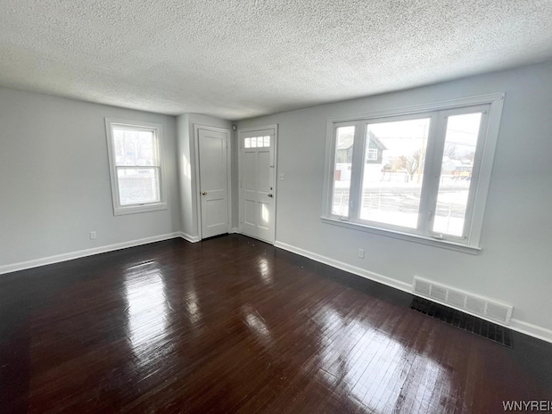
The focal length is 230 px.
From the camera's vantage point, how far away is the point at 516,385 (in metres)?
1.64

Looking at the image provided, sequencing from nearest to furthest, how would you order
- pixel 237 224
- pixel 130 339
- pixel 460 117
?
pixel 130 339 < pixel 460 117 < pixel 237 224

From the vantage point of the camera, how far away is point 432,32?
60.6 inches

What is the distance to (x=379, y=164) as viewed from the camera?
297 cm

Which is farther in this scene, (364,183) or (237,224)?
(237,224)

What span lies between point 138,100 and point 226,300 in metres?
3.01

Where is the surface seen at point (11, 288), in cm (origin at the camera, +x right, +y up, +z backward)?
(-311, -96, -270)

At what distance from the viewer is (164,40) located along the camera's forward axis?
1.67 m

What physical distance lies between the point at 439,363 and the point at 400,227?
1.45 metres

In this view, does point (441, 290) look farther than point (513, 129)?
Yes

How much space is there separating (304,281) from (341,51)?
2554 mm

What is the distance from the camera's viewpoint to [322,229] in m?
3.61

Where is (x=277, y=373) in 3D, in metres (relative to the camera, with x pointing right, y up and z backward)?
(0.01, -1.22, -1.70)

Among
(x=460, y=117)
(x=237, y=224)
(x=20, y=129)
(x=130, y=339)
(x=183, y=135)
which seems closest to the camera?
(x=130, y=339)

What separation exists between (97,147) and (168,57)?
256cm

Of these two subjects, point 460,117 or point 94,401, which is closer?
point 94,401

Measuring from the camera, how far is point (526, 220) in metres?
2.07

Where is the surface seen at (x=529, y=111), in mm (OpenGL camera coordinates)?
(2200, 826, -1985)

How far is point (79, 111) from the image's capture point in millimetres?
3383

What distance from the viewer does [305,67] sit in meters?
2.12

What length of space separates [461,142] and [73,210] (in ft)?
17.1

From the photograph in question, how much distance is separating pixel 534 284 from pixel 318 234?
2306mm

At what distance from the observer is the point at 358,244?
3.22 m
